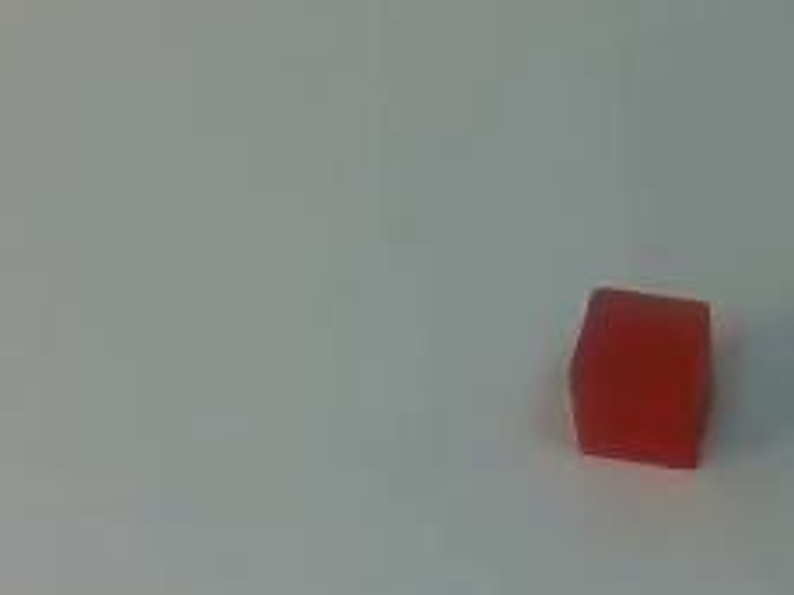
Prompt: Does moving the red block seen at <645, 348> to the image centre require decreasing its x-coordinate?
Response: yes

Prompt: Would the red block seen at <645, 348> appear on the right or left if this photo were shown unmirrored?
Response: right

